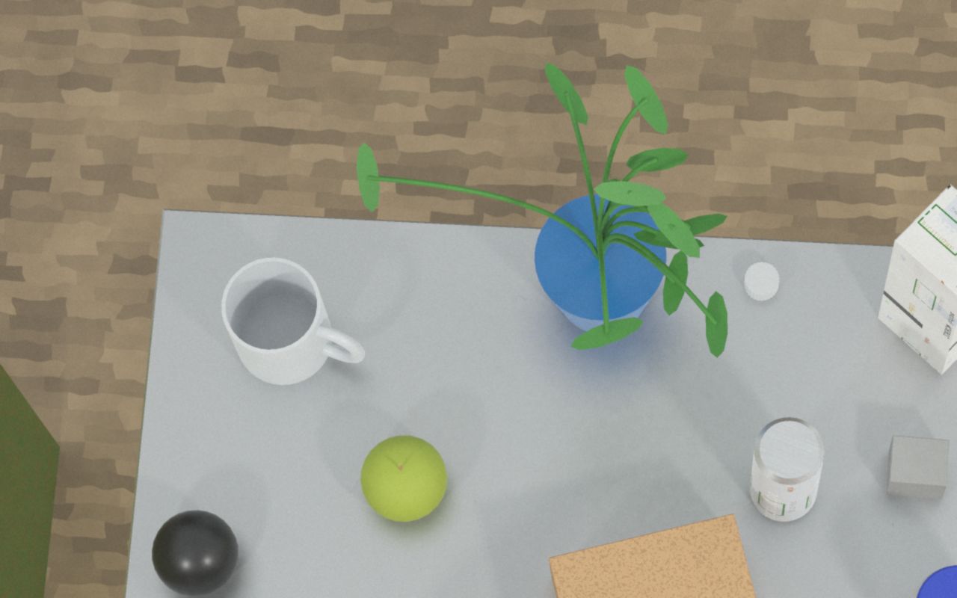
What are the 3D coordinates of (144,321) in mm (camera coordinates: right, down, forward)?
(-368, 24, 3691)

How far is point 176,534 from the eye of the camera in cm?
261.7

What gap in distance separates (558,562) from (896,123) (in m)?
1.263

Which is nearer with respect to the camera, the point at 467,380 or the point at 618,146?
the point at 467,380

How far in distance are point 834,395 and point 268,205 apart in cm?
117.0

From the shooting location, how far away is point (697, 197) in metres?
3.698

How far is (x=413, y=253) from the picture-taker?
107.92 inches

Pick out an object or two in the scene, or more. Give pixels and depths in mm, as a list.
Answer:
- can (786,469): 2536 mm
- ball (195,553): 2610 mm

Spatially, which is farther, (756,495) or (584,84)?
(584,84)

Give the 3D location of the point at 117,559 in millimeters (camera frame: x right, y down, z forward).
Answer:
(-390, 281, 3616)

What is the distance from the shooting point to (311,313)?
8.946 ft

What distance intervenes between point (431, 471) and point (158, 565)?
0.226 m

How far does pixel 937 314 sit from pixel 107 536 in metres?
1.322

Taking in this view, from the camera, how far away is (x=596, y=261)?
263.3 cm

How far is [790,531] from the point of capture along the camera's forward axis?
2.658 m

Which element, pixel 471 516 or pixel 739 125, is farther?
pixel 739 125

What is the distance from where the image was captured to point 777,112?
372.1 centimetres

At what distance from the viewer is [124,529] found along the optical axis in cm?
362.5
